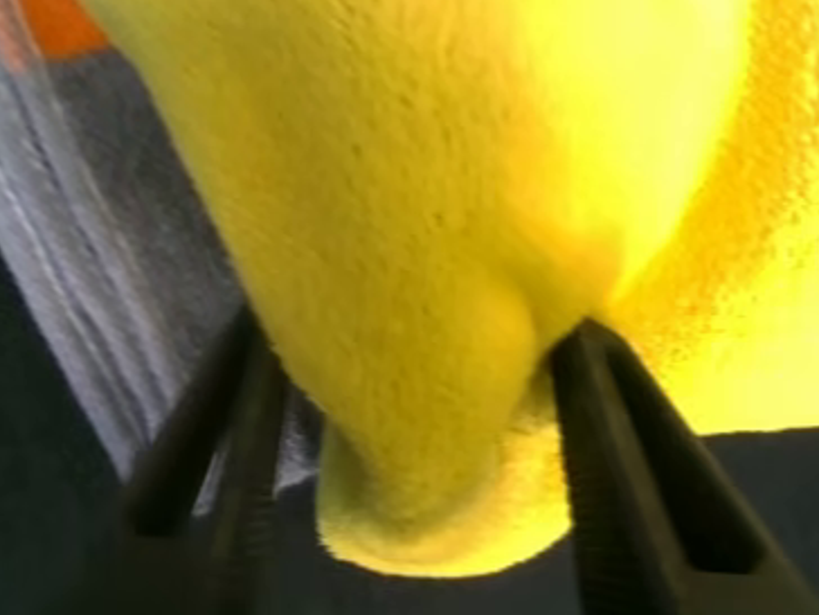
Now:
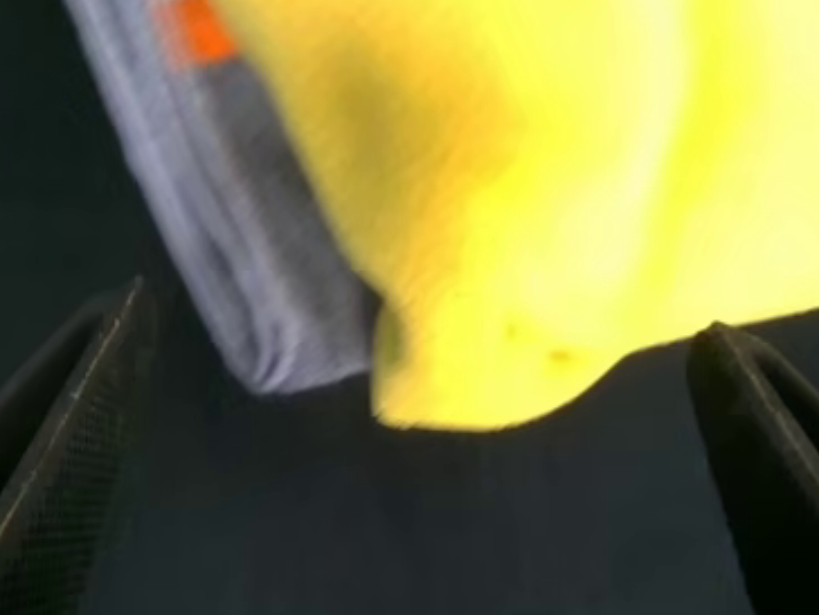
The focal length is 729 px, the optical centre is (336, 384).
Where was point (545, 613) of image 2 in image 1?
out of view
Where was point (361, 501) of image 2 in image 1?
[301, 590]
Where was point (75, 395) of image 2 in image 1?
on the gripper
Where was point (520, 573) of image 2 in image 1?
out of view
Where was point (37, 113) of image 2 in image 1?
out of view
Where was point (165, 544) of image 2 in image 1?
out of view
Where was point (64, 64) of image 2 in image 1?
out of view
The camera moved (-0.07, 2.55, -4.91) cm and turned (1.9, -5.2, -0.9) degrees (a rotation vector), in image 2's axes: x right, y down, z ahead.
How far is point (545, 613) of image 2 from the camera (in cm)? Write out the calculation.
In image 1: out of view, so can't triangulate
Estimated depth ≈ 31.1 cm
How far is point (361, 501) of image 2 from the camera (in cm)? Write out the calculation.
In image 1: (301, 590)
Lens distortion: small
Corrected for the turn = (301, 590) rotated by (-1.9, 5.2, 0.9) degrees = (364, 616)
Parallax in y = 616 - 501 = 115 px
Pixels from centre = 616 - 384 = 232 px
Depth = (focal length × move down - pixels from centre × move ahead) / parallax = (729 × 2.55 - 232 × (-4.91)) / 115 = (1858.95 - (-1139.12)) / 115 = 2998.07 / 115 = 26.1 cm
